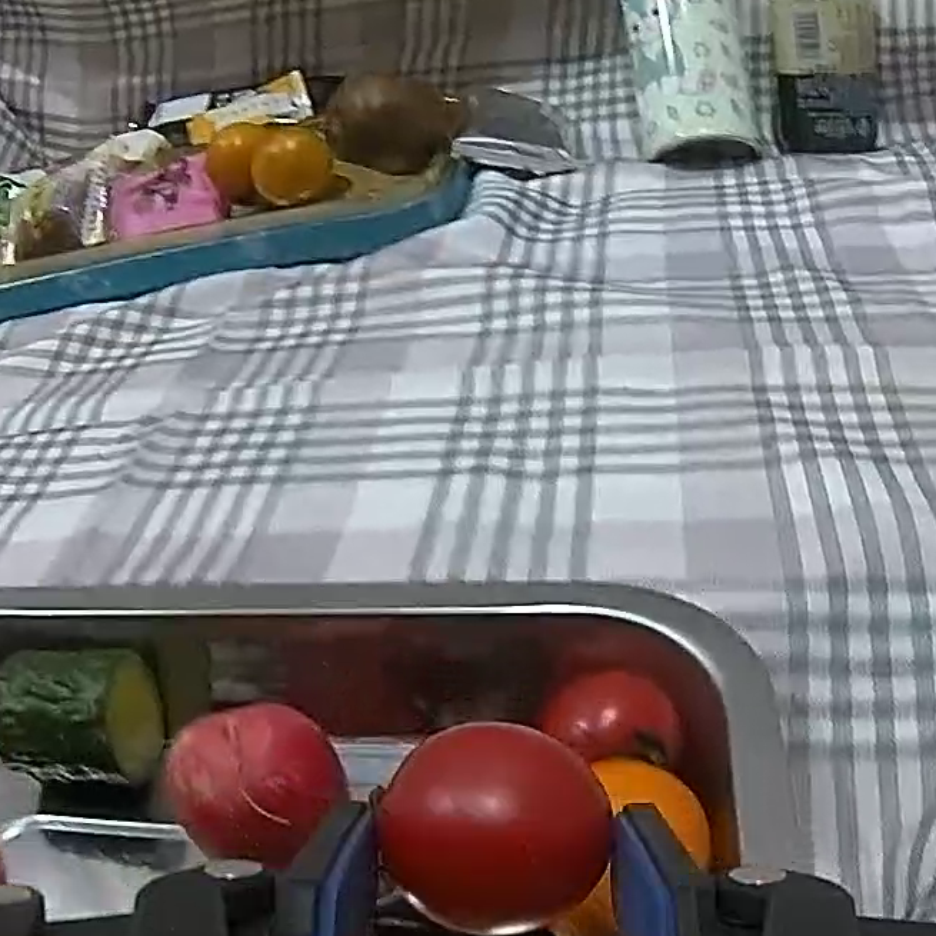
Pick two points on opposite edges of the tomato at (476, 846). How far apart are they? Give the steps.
True span: about 3.0 cm
Edge pixels: (421, 907), (567, 749)
Span in pixels = sqrt((567 - 421)^2 + (907 - 749)^2) = 215 px
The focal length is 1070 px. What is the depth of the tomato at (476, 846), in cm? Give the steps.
Depth = focal length * true span / span in pixels = 1070 * 3.0 / 215 = 14.9 cm
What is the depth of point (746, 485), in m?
0.302
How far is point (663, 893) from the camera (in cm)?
10.9
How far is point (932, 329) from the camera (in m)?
0.359
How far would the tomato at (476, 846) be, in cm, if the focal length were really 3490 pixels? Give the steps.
Depth = focal length * true span / span in pixels = 3490 * 3.0 / 215 = 48.7 cm
